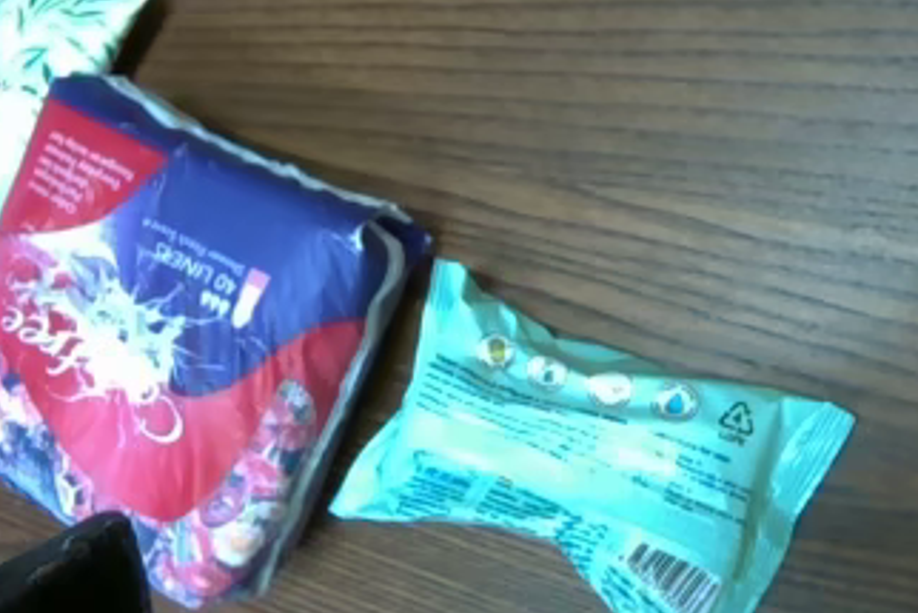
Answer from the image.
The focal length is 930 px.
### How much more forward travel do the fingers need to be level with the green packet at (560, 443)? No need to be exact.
14 cm.

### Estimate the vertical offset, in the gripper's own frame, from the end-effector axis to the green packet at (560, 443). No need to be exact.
Down: 9 cm.

